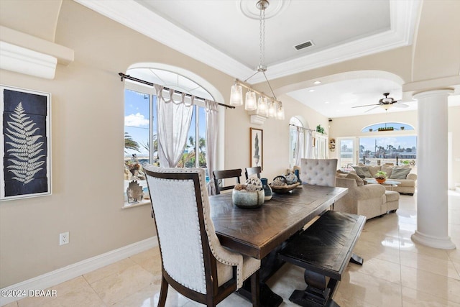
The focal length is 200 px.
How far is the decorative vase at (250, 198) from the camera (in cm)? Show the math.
Edges: (232, 198), (264, 199)
Physical size: about 27.8 cm
Size in pixels = sqrt((264 - 232)^2 + (199 - 198)^2) = 32 px
Depth = focal length * physical size / size in pixels = 200 * 27.8 / 32 = 173.8 cm
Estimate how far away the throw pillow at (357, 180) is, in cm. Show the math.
Edges: (347, 174), (363, 185)
Physical size: about 35.7 cm
Size in pixels = sqrt((363 - 347)^2 + (185 - 174)^2) = 19 px
Depth = focal length * physical size / size in pixels = 200 * 35.7 / 19 = 375.8 cm
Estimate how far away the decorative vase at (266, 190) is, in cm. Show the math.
Edges: (264, 178), (269, 200)
Physical size: about 22.8 cm
Size in pixels = sqrt((269 - 264)^2 + (200 - 178)^2) = 23 px
Depth = focal length * physical size / size in pixels = 200 * 22.8 / 23 = 198.3 cm
